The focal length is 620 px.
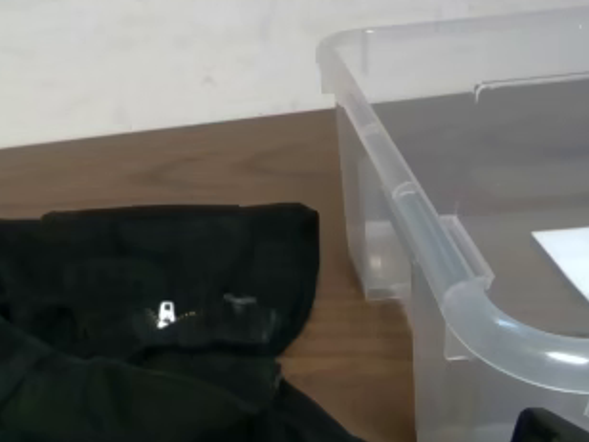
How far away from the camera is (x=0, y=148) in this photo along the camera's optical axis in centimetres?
58.6

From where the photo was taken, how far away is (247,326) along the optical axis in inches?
12.28

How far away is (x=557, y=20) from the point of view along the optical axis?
0.388 m

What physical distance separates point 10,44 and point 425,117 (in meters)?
0.381

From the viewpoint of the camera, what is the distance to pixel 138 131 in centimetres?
60.6

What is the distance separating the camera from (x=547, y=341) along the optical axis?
0.152 m

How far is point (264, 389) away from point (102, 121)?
1.356 ft

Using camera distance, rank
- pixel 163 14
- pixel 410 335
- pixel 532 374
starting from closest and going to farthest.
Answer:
pixel 532 374
pixel 410 335
pixel 163 14

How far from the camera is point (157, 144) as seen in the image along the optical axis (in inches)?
22.82

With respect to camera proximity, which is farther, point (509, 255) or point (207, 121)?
point (207, 121)

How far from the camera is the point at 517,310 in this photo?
362 millimetres

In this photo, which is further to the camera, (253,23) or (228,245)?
(253,23)

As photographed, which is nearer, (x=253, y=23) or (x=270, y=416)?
(x=270, y=416)

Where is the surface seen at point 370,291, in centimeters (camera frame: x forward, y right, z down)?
(37.9, 4.3, 4.2)

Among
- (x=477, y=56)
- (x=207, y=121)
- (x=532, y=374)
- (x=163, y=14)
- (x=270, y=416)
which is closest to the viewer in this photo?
(x=532, y=374)

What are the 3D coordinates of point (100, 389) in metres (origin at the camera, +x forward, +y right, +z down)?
(0.237, -0.077, 0.067)

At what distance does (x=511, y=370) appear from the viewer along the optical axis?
152 mm

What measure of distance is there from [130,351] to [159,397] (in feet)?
0.179

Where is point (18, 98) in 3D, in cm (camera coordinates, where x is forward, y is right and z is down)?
(56.5, -26.6, -11.8)

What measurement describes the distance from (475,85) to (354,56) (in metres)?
0.076

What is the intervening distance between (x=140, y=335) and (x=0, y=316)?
0.075m

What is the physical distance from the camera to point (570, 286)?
1.234 feet

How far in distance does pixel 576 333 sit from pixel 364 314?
0.107m
